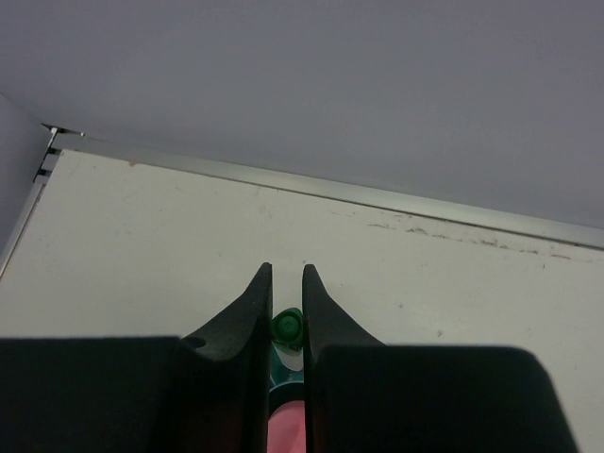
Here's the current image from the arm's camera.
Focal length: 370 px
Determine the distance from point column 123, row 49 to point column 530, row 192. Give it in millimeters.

387 mm

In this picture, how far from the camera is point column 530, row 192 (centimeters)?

35.9 cm

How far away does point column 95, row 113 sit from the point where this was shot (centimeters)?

40.2 cm

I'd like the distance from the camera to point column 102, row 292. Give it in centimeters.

38.1 cm

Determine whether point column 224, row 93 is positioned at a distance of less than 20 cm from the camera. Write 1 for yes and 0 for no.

0

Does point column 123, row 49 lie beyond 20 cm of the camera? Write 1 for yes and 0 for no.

1

